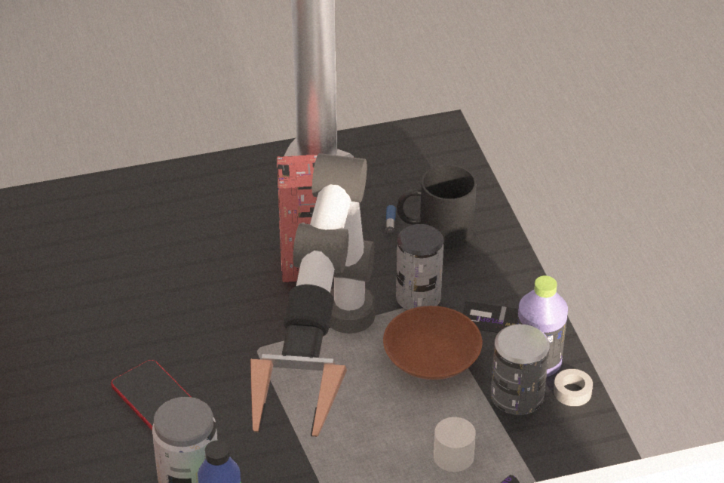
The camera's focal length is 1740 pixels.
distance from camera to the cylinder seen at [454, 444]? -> 2.29 m, roughly.
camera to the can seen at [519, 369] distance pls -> That's 2.33 m.
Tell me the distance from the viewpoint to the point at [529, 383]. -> Its depth is about 2.35 m.
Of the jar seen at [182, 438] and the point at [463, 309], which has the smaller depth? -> Going with the jar seen at [182, 438].
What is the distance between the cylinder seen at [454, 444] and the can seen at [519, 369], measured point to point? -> Looks like 0.14 m.
